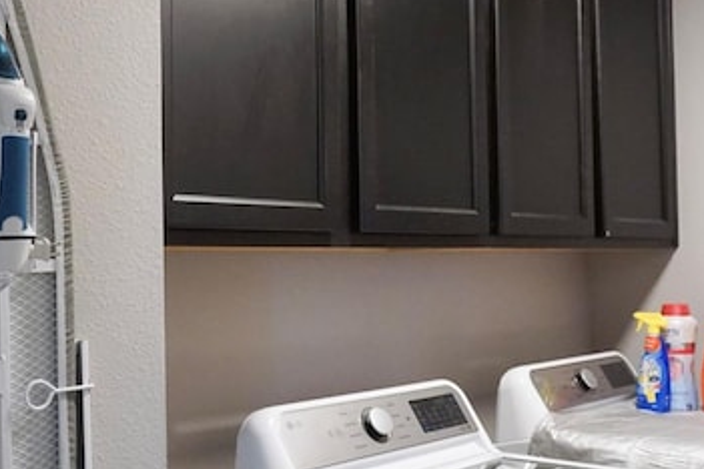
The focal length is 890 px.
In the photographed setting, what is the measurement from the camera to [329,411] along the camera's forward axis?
5.18ft

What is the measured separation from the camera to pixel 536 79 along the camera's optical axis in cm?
211

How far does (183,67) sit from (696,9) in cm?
185

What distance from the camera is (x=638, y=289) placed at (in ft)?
9.23

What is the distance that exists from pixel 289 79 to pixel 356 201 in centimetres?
26

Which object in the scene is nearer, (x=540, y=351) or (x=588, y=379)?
(x=588, y=379)

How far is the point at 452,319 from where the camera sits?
7.86 ft

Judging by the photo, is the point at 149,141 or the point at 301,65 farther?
the point at 301,65

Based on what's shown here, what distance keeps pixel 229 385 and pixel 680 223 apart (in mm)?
1533

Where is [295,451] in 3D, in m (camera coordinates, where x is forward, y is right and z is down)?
(1.47, -0.09, 0.36)

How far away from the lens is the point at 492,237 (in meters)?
1.96

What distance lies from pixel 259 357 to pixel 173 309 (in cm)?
25

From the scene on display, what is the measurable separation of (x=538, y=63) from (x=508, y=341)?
0.84m

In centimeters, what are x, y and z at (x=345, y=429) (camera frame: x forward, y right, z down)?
(158, -1, 35)

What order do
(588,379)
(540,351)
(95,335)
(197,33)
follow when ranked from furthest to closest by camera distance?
(540,351) > (588,379) > (197,33) > (95,335)

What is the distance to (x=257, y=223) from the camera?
1434 mm

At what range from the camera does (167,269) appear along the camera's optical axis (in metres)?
1.69

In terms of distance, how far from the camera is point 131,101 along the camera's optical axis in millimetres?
1176

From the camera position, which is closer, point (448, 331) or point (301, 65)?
point (301, 65)

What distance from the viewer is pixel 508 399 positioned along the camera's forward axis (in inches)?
82.9

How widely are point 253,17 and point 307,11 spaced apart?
131 mm

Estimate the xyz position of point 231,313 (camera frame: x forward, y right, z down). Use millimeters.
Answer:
(1814, -248, 163)

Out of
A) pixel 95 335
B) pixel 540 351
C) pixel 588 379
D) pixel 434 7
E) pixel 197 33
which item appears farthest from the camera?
pixel 540 351
